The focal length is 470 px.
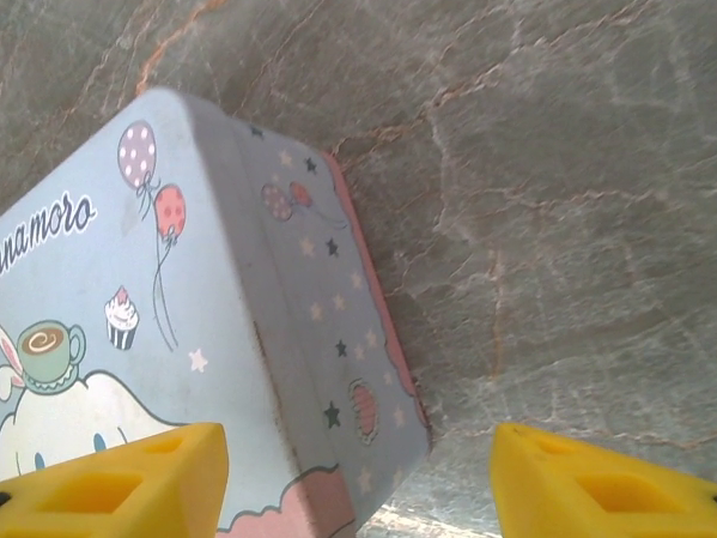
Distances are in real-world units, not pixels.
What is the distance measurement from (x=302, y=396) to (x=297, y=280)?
0.031 meters

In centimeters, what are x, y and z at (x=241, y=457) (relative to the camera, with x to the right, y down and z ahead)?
(-2.7, 4.3, 10.7)

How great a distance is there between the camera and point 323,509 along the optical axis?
0.105 metres

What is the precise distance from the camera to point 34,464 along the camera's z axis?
0.151m

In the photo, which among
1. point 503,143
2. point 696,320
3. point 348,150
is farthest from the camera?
point 348,150

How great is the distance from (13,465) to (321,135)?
0.520 feet

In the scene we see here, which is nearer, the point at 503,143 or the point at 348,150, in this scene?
the point at 503,143

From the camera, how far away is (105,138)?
0.414 feet

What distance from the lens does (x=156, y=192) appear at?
117mm

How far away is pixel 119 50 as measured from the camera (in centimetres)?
24.1

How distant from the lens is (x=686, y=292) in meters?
0.127

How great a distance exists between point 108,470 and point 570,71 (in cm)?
15.2

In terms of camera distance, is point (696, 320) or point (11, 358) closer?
point (696, 320)

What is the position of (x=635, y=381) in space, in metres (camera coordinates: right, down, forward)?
(0.079, 0.032, 0.133)

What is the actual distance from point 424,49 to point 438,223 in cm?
6.0

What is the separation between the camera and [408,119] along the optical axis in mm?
164

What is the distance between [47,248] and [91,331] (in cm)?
3.2

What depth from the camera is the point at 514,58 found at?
14.7 cm

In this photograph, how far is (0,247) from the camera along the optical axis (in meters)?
0.156

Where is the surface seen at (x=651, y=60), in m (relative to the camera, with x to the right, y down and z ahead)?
(0.082, -0.058, 0.129)

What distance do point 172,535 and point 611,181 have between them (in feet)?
0.449

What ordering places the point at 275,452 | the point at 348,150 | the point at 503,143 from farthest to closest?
the point at 348,150, the point at 503,143, the point at 275,452

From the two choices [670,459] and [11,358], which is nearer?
[670,459]
